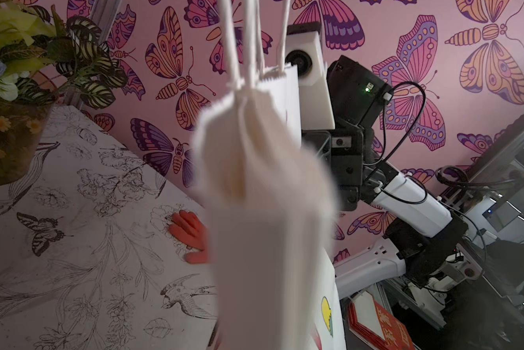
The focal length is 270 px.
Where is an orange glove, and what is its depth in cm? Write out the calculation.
Pixel: (187, 230)
Endpoints: (177, 212), (205, 262)
Apparent span = sqrt((205 - 177)^2 + (262 - 212)^2) = 57 px
Physical span: about 13.7 cm
Depth = focal length * physical span / apparent span = 270 * 13.7 / 57 = 64.9 cm
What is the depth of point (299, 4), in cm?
62.8
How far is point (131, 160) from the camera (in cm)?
74.3
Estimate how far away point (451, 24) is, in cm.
59.1
